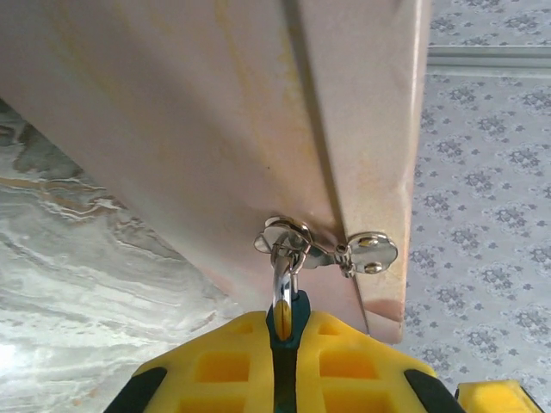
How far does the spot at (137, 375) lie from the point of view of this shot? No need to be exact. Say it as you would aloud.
Six centimetres
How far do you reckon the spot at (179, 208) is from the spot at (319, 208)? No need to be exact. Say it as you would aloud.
Five centimetres
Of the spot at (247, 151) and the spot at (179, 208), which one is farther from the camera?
The spot at (179, 208)
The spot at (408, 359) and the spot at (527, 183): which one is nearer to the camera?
The spot at (408, 359)
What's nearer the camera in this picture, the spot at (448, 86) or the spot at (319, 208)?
The spot at (319, 208)
